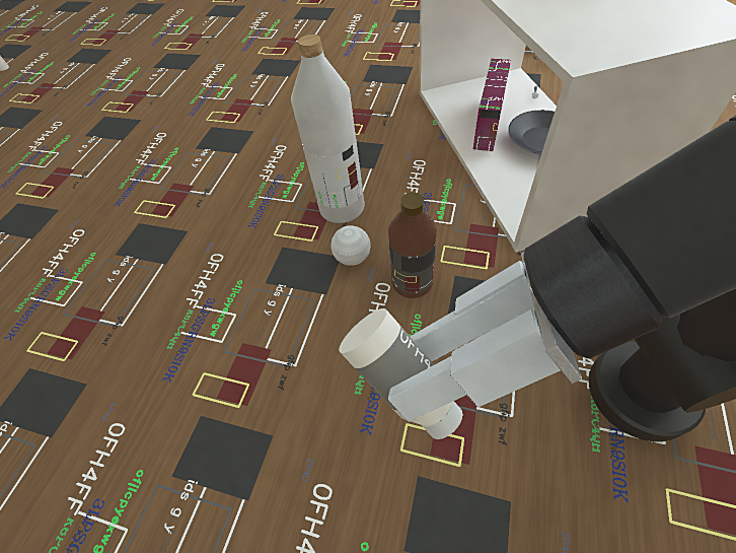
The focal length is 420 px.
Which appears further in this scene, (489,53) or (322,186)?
(489,53)

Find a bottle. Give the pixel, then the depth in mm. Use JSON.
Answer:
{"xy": [327, 134], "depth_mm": 618}

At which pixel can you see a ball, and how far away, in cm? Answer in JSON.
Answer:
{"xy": [351, 246], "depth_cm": 66.8}

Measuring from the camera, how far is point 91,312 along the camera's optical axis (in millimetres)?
711

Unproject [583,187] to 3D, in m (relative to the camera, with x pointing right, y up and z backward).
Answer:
(0.316, 0.131, -0.610)

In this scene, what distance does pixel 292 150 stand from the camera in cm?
91.3

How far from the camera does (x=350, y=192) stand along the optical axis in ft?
2.377

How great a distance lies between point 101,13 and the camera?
1.433 metres

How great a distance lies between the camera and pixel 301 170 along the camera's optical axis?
2.859 feet

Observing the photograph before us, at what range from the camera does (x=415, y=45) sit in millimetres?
1125

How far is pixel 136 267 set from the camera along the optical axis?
76.0cm

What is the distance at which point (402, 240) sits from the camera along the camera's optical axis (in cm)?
56.4

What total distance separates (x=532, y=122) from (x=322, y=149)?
19.03 inches

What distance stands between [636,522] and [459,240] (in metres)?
0.449

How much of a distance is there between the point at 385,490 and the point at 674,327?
37.1cm

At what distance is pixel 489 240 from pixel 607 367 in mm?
274

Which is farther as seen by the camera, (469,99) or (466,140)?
(469,99)

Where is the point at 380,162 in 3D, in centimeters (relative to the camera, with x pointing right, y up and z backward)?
(2.6, 23.7, -86.4)

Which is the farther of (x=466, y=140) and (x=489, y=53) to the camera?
(x=489, y=53)
